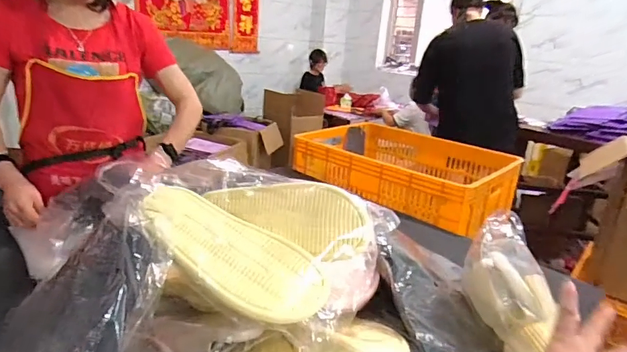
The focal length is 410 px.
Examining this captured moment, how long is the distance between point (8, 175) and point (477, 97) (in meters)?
1.95

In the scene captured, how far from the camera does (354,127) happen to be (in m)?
1.74

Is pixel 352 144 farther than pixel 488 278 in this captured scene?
Yes

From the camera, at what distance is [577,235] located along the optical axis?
8.026 feet

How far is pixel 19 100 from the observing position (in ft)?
3.18

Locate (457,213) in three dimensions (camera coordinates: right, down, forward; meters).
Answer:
(0.382, 0.101, 1.102)

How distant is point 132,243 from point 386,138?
4.553 feet

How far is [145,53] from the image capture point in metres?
1.07

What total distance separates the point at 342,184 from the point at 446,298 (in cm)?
78.4

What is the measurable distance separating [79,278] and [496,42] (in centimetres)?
199.0

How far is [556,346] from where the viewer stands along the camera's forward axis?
0.46 metres

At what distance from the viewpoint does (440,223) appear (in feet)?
3.73

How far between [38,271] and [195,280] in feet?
1.40

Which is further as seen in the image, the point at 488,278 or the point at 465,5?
the point at 465,5

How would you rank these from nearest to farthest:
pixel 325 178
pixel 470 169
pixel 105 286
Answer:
1. pixel 105 286
2. pixel 325 178
3. pixel 470 169

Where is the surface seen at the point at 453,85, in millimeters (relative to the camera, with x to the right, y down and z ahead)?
(726, -468, 2157)

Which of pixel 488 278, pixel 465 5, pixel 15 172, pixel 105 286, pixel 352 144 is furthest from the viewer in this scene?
pixel 465 5

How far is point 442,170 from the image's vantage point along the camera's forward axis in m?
1.62

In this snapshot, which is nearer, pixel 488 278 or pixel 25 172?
pixel 488 278

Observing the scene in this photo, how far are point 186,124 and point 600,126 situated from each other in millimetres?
1943

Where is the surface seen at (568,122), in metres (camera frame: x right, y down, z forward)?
(1.308, -0.273, 2.129)

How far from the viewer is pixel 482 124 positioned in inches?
83.27

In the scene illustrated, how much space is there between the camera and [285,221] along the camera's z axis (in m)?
0.54
